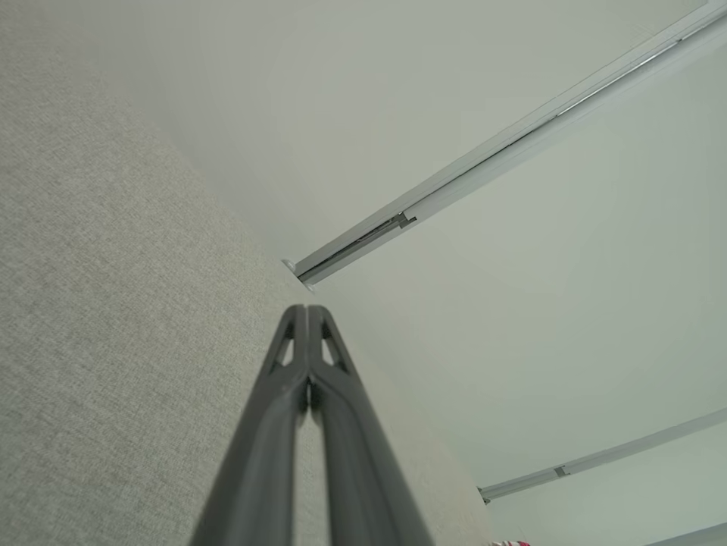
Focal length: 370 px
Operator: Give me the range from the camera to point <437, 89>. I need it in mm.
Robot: Roughly 641 mm.
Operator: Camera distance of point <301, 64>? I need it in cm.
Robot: Roughly 59.8 cm.
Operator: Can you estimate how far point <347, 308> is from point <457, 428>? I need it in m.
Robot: Roughly 0.534 m.
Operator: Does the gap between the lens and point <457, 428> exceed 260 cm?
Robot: No.
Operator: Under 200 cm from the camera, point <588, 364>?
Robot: Yes.
